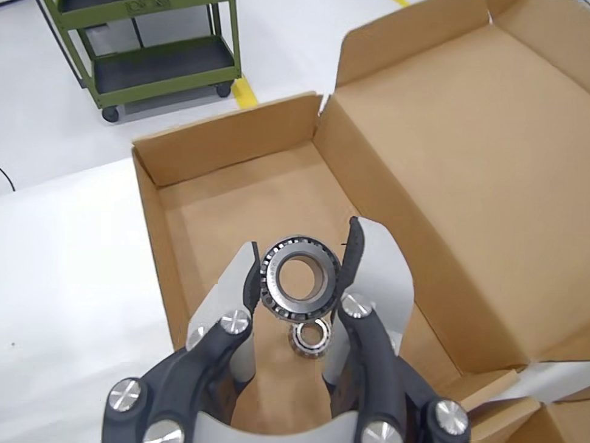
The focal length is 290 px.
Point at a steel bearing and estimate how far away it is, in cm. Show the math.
Pixel: (305, 249)
Endpoints: (294, 322), (303, 235)
Apparent size = sqrt((303 - 294)^2 + (322 - 235)^2) = 87 px
True size: about 3.7 cm
Distance from the camera = focal length * true size / apparent size = 290 * 3.7 / 87 = 12.3 cm
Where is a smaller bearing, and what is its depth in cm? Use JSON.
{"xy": [302, 347], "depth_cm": 23.2}
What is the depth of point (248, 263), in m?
0.112
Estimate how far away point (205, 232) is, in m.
0.303
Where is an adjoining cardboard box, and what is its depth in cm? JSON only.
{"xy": [518, 151], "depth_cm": 23.5}
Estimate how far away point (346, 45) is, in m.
0.283
